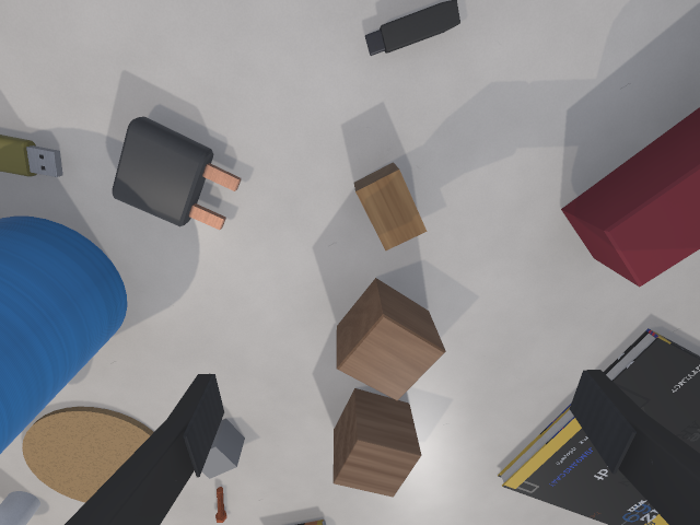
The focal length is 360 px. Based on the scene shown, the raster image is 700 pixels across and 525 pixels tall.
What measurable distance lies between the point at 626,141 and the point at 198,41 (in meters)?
0.208

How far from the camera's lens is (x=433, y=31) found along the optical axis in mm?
151

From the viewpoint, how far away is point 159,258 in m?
0.198

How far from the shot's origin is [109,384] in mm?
233

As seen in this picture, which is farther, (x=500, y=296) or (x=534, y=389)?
(x=534, y=389)

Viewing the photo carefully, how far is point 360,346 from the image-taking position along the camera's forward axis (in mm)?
177

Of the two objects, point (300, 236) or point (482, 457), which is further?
point (482, 457)

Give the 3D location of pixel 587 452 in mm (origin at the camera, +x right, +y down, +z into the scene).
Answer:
(172, 137, 260)

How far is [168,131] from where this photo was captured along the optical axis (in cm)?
16.1

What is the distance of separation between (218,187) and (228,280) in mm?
53

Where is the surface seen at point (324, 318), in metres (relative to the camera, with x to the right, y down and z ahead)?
(-0.016, 0.034, 0.217)

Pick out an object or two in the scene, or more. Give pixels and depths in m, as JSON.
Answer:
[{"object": "block", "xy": [387, 340], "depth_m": 0.176}, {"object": "plug", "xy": [413, 27], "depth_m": 0.151}, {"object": "USB stick", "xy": [28, 158], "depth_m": 0.168}, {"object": "charger", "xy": [167, 174], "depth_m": 0.163}]

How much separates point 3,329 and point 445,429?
0.253 metres

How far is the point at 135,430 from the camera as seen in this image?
0.805 ft

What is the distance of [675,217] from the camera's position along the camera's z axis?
0.517 feet

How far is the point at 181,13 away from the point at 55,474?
31.5 centimetres

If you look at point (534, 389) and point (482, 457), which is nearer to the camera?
point (534, 389)

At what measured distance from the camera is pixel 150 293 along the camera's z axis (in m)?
0.207
